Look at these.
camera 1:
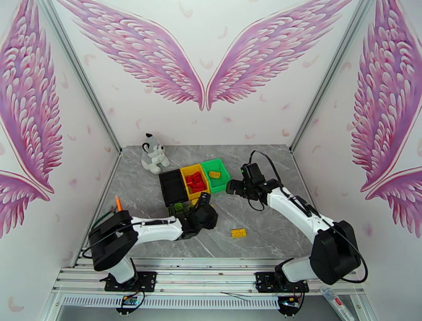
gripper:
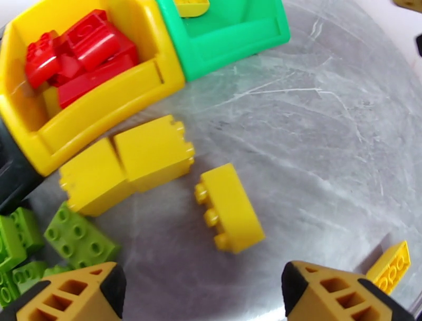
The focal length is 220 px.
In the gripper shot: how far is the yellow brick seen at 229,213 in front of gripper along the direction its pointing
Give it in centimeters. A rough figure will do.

3 cm

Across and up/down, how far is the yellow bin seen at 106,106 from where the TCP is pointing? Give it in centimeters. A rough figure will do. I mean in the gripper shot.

6 cm to the left, 6 cm up

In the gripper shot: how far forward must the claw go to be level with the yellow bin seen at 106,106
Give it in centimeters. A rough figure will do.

7 cm

